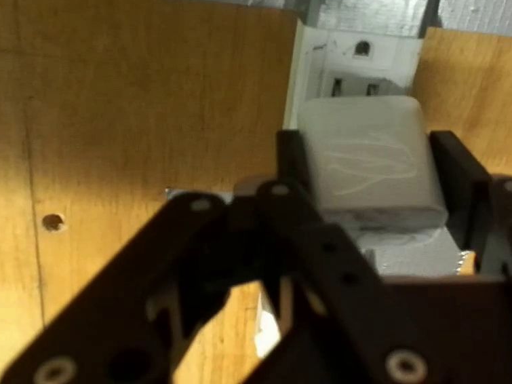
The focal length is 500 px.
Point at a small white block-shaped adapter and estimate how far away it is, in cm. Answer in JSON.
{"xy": [376, 184], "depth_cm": 15.0}
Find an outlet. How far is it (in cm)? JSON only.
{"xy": [348, 64], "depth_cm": 17.8}
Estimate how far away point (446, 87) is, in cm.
21.4
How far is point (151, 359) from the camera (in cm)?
7.6
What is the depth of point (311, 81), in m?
0.181
